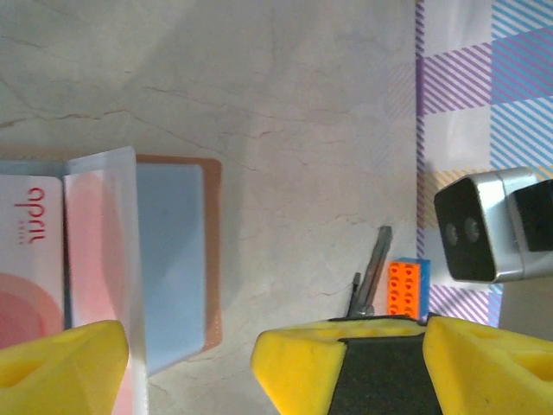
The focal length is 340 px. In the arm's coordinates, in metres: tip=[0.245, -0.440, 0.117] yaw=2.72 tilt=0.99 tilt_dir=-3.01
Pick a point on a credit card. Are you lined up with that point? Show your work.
Credit card: at (30, 260)
Where the gripper would land if lowered vertically: (107, 290)
Error right in the image ~ -0.032 m
Error up in the image ~ 0.017 m
Image right, in the arm's axes = (cos(yaw), sin(yaw)) = (cos(2.72), sin(2.72)) = (-0.912, 0.409)
Image up, in the arm's axes = (-sin(yaw), cos(yaw)) = (-0.409, -0.912)
Move = error right * image right + error up * image up = -0.032 * (-0.912, 0.409) + 0.017 * (-0.409, -0.912) = (0.022, -0.029) m
Target = tip + move = (0.245, -0.440) + (0.022, -0.029) = (0.267, -0.469) m
Distance to move = sqrt(0.022**2 + (-0.029)**2) = 0.036 m
Lined up (within 0.02 m)? 0.036 >= 0.02, so no
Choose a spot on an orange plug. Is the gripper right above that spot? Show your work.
Orange plug: at (403, 286)
Where the gripper would land if lowered vertically: (107, 290)
Error right in the image ~ 0.319 m
Error up in the image ~ -0.053 m
Image right, in the arm's axes = (cos(yaw), sin(yaw)) = (cos(2.72), sin(2.72)) = (-0.912, 0.409)
Image up, in the arm's axes = (-sin(yaw), cos(yaw)) = (-0.409, -0.912)
Move = error right * image right + error up * image up = 0.319 * (-0.912, 0.409) + (-0.053) * (-0.409, -0.912) = (-0.269, 0.179) m
Target = tip + move = (0.245, -0.440) + (-0.269, 0.179) = (-0.024, -0.261) m
Distance to move = sqrt((-0.269)**2 + 0.179**2) = 0.323 m
Lined up (within 0.02 m)? 0.323 >= 0.02, so no
